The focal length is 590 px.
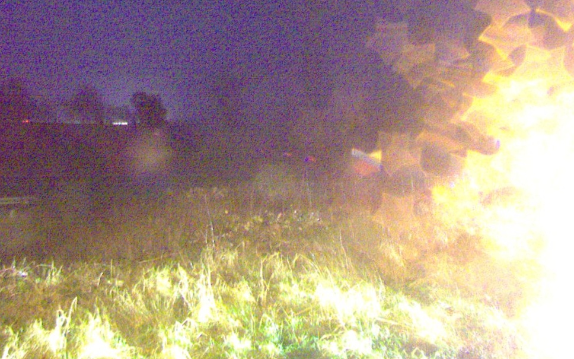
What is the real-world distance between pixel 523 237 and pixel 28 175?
51.0 metres

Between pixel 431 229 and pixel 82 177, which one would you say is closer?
pixel 431 229

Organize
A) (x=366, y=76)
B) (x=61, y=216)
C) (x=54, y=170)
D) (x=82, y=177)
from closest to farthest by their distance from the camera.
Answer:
(x=366, y=76)
(x=61, y=216)
(x=82, y=177)
(x=54, y=170)

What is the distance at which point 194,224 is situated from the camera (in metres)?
11.4

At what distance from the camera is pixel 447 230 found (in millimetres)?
7907

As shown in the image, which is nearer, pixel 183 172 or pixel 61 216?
pixel 61 216

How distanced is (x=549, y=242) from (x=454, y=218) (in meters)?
1.59

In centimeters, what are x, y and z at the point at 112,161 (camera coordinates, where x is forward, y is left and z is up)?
(7538, 2301, 225)

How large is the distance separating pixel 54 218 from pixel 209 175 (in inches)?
1369

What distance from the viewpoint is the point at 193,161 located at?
246ft

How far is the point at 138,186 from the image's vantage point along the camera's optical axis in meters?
45.0

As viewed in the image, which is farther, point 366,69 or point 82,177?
point 82,177

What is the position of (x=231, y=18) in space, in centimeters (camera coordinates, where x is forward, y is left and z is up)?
(215, 21, 58)

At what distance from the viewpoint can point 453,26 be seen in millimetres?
2388

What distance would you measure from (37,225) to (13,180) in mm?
30885

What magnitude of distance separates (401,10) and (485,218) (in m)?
7.22

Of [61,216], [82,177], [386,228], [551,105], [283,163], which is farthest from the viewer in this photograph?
[283,163]

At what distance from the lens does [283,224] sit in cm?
776

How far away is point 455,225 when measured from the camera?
8038 mm

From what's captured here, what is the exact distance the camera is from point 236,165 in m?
68.5

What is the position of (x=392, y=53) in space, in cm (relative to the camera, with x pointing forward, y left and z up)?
(241, -41, 49)

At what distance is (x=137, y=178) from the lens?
51376 millimetres

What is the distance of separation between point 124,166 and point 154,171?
880cm
